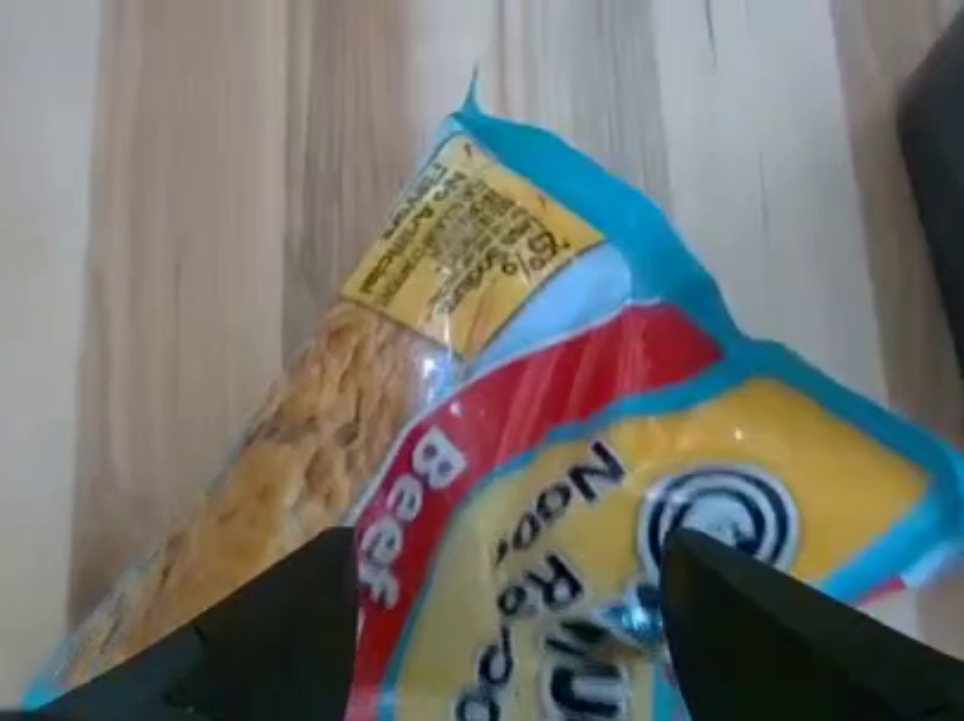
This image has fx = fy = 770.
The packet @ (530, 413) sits 2 centimeters from the gripper's fingertips.
